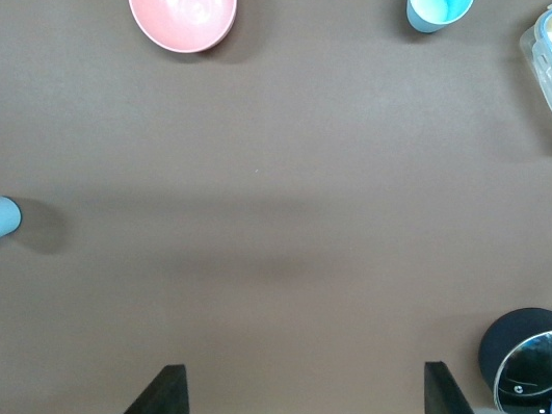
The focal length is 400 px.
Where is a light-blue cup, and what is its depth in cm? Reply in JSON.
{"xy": [9, 211], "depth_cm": 57.8}
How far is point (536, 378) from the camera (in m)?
0.563
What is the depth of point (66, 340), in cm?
64.4
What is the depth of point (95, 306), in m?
0.632
